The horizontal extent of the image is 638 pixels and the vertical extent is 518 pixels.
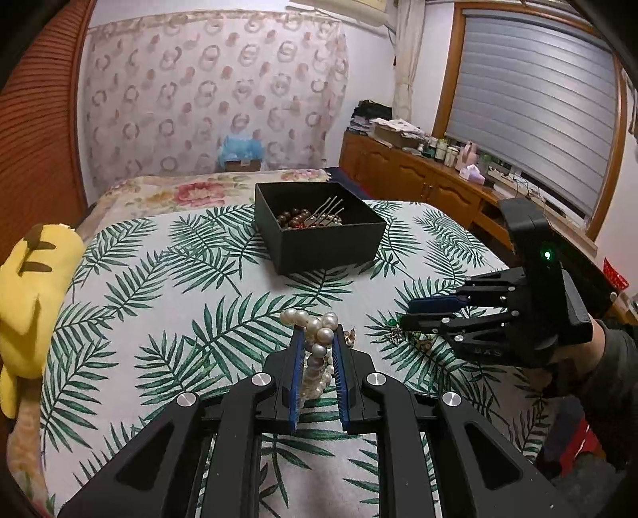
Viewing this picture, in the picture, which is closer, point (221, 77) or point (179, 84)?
point (179, 84)

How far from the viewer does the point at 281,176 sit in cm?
131.6

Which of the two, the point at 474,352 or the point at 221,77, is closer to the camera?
the point at 474,352

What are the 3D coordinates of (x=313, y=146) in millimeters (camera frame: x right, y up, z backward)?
(-49, 1146, -2045)

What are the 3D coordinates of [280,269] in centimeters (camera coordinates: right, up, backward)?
(-3.9, 0.1, -25.2)

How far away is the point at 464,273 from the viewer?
0.322 meters

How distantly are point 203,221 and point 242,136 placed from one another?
187.0 centimetres

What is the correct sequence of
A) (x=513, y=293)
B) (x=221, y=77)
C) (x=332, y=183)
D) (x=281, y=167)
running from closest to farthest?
(x=513, y=293), (x=332, y=183), (x=221, y=77), (x=281, y=167)

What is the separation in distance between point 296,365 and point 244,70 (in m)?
2.177

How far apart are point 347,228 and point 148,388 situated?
0.771 ft

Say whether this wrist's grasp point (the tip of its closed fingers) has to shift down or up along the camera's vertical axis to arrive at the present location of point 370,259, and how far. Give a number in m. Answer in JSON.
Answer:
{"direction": "up", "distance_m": 0.049}

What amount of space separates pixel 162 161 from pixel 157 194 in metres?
0.933

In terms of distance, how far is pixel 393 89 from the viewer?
6.190 feet

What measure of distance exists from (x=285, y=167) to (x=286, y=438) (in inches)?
87.99

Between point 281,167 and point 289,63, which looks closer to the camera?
point 289,63

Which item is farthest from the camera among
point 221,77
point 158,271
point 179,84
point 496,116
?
point 221,77

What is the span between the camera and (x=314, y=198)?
34.7 centimetres

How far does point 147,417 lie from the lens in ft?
0.388

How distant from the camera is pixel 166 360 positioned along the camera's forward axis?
158mm

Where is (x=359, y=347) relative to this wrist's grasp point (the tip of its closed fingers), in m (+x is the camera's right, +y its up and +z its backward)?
(0.035, -0.031, -0.072)

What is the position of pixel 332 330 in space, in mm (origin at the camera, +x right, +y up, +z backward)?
(7, -29, -118)

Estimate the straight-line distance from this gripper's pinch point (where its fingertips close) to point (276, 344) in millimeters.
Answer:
75

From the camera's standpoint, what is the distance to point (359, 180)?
2.072 metres

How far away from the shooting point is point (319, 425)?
14.4 cm

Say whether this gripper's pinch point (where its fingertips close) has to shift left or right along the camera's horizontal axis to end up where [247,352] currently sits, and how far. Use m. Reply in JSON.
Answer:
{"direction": "left", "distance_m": 0.057}

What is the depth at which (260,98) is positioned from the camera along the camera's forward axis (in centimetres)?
161.7

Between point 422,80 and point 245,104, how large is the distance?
1568 mm
